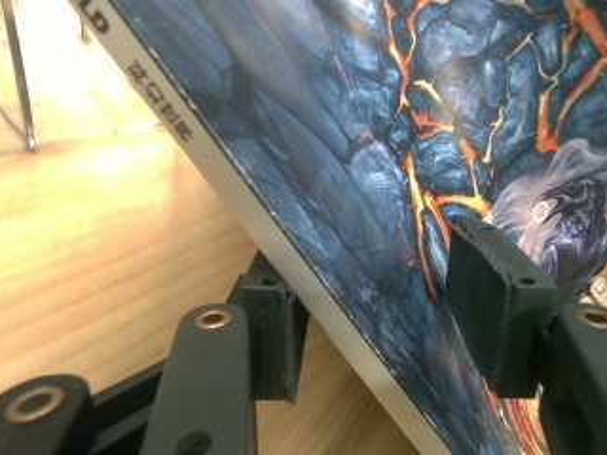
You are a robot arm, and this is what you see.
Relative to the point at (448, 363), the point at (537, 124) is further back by 2.8 cm.
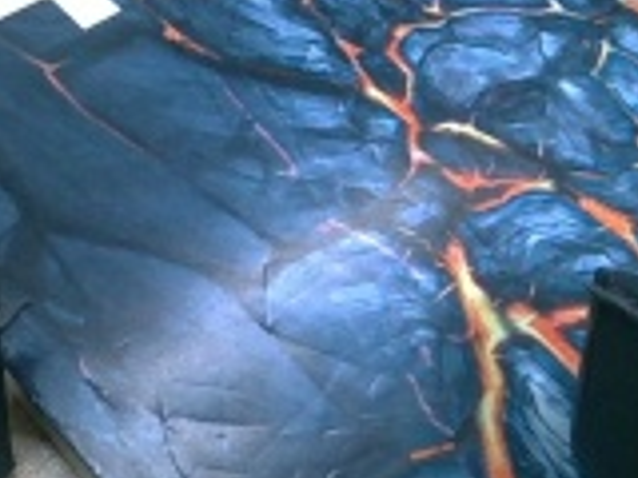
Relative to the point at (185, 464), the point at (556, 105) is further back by 4.1 cm.
